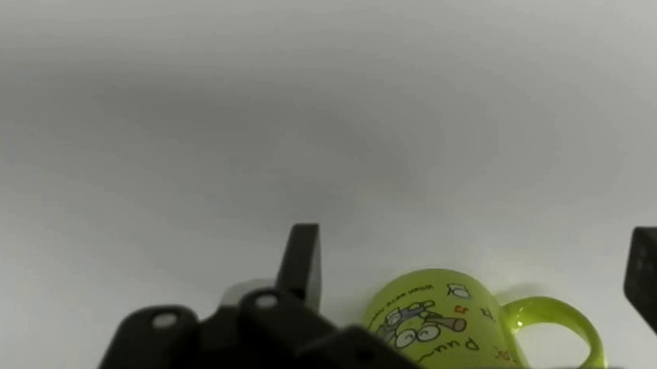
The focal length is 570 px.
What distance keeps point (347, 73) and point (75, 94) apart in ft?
0.421

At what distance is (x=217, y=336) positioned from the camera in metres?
0.115

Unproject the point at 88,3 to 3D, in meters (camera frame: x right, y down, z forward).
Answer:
(-0.107, -0.081, 0.265)

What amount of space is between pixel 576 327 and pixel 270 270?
0.522 feet

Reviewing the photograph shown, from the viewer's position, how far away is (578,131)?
0.284 m

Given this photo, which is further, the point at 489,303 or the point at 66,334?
the point at 66,334

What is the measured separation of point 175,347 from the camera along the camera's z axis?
103 millimetres

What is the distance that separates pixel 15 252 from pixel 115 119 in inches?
3.65

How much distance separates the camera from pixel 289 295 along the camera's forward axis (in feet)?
0.396

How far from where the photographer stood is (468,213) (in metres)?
0.300

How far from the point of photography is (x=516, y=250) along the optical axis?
308mm

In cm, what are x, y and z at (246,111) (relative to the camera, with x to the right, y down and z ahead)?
(-3.9, -3.6, 28.2)

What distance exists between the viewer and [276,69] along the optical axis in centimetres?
27.5

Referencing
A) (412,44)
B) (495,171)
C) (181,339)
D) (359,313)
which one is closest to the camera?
(181,339)

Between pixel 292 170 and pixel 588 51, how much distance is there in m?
0.157

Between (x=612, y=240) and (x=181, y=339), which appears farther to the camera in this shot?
(x=612, y=240)

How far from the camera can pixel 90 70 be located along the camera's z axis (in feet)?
0.902

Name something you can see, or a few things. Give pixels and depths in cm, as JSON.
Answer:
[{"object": "mug", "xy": [446, 331], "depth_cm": 25.9}]
